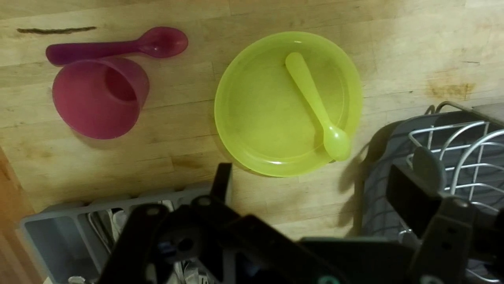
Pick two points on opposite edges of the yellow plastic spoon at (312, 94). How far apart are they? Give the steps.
Actual size ≈ 15.5 cm
Edge pixels: (291, 52), (345, 159)
Size in pixels = sqrt((345 - 291)^2 + (159 - 52)^2) = 120 px
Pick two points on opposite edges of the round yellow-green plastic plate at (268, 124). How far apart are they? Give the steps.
Actual size ≈ 18.3 cm
Edge pixels: (214, 104), (361, 104)
Size in pixels = 361 - 214 = 147 px
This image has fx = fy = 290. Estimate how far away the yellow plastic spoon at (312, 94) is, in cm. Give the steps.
Depth = focal length * actual size / size in pixels = 290 * 15.5 / 120 = 37.5 cm
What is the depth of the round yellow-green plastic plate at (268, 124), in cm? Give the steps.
Depth = focal length * actual size / size in pixels = 290 * 18.3 / 147 = 36.1 cm
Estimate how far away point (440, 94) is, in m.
0.387
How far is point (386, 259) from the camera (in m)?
0.087
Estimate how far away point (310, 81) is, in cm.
35.9
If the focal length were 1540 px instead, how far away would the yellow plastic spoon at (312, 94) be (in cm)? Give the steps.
Depth = focal length * actual size / size in pixels = 1540 * 15.5 / 120 = 198.9 cm
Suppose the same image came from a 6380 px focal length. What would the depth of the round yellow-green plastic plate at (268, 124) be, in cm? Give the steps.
Depth = focal length * actual size / size in pixels = 6380 * 18.3 / 147 = 794.2 cm
